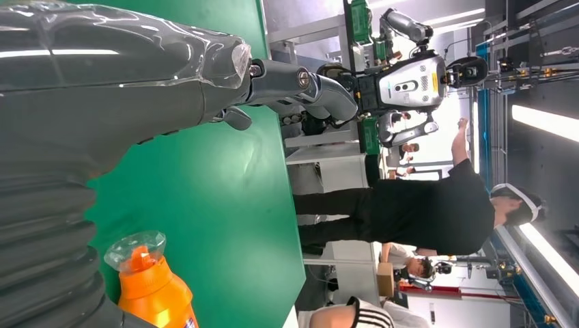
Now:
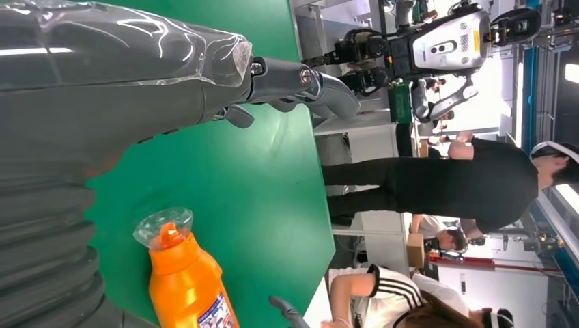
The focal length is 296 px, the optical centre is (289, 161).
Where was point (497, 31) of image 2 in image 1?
[452, 74]
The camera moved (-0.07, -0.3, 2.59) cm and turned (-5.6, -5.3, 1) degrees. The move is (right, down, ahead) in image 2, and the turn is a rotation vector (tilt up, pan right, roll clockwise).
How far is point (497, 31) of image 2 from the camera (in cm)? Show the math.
Same point in image 1: (452, 74)
Lens distortion: small
Without the rotation = (452, 74) rotated by (5.6, 5.3, -1) degrees = (495, 32)
Shift in x = 495 - 497 = -2 px, too small to triangulate
Estimated depth ≈ 138.5 cm
